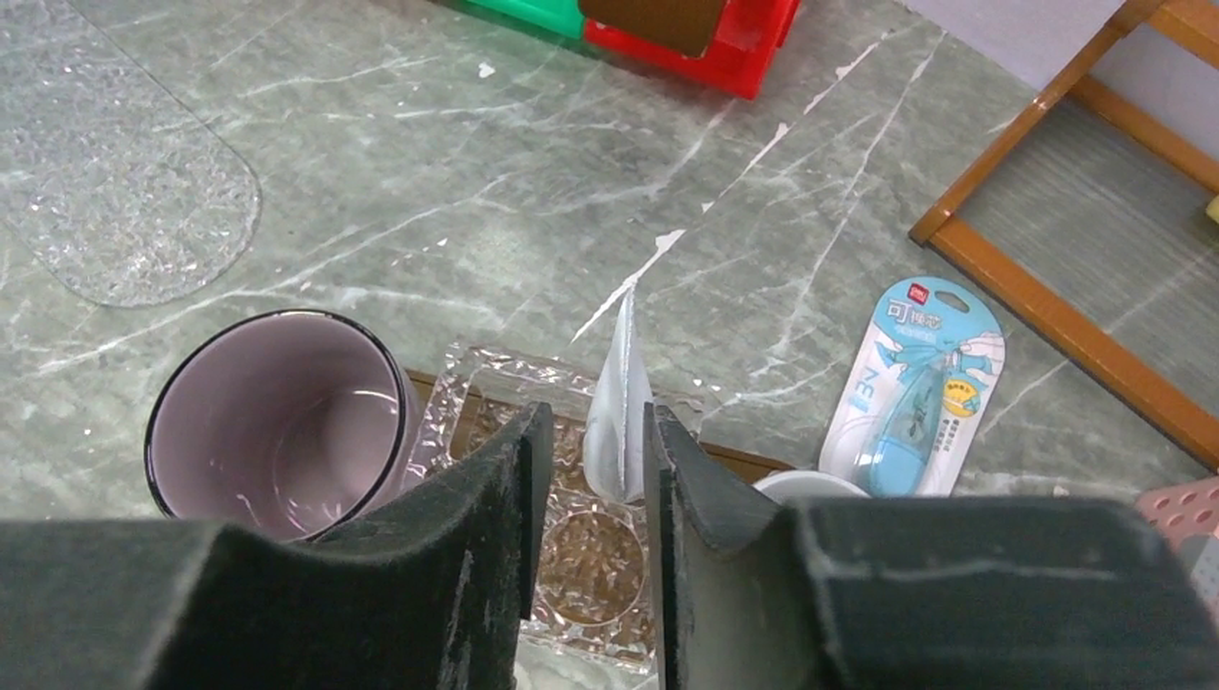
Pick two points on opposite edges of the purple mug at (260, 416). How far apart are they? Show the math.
True size: about 9.2 cm
Opposite edges: (160, 395), (410, 449)
Apparent size = sqrt((410 - 160)^2 + (449 - 395)^2) = 256 px
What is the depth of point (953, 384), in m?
0.358
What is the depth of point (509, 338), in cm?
35.5
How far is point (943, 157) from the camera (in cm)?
42.0
